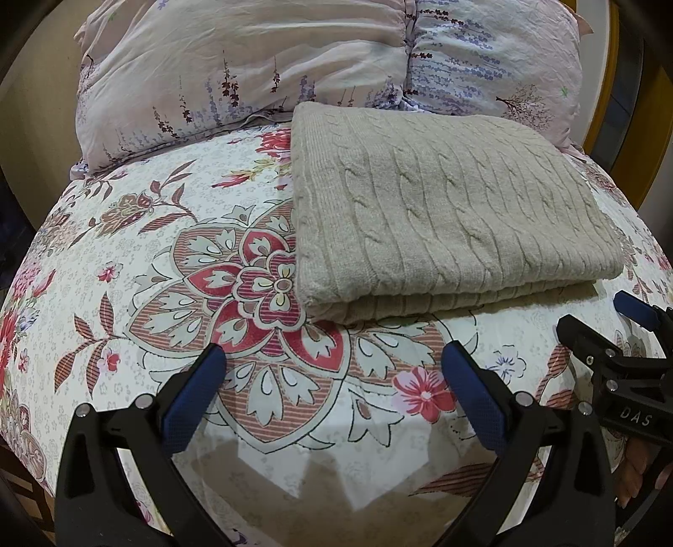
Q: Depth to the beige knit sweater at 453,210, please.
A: approximately 12.3 centimetres
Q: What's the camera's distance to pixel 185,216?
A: approximately 18.1 centimetres
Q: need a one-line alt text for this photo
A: Wrist-camera view of black grippers over a flower-patterned bed with a folded cable-knit item and pillows behind it.
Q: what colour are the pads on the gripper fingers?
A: The pads are dark navy blue.
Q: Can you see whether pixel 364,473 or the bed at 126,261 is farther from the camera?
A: the bed at 126,261
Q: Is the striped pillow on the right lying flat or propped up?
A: The pillow on the right isn't striped; it has a floral print, and it's propped up at the back of the bed.
